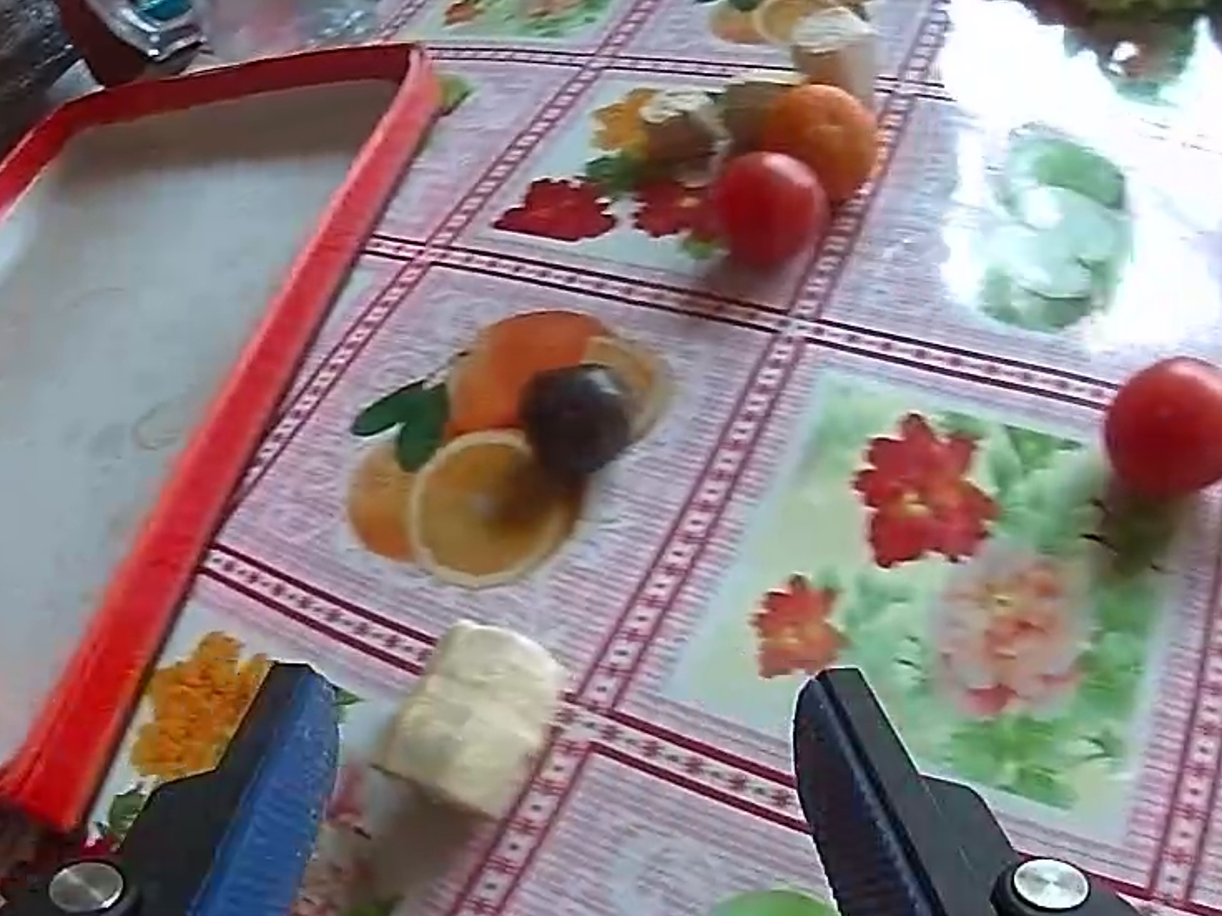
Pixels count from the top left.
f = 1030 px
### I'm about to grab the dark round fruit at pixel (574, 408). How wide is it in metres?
0.026

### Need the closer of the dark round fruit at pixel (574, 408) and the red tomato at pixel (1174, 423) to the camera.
red tomato

